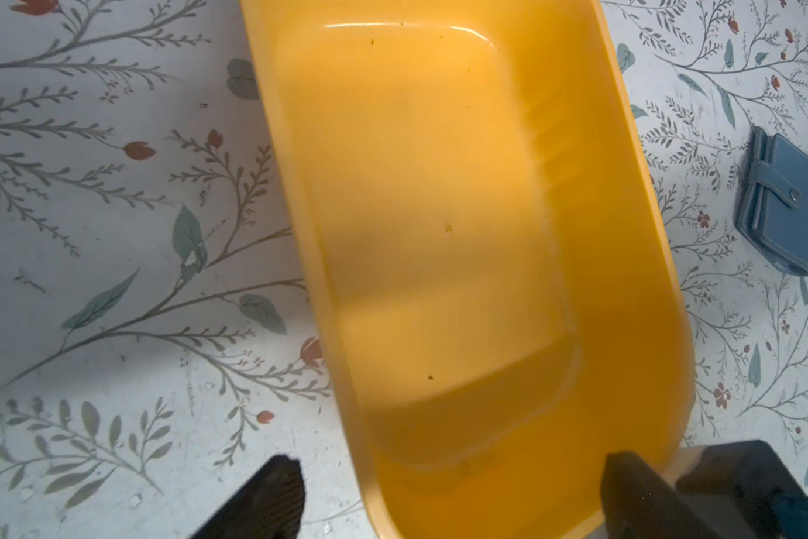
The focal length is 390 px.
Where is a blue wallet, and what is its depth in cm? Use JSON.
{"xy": [778, 208], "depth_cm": 33.5}
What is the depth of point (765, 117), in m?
0.379
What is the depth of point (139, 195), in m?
0.157
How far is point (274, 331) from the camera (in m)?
0.171
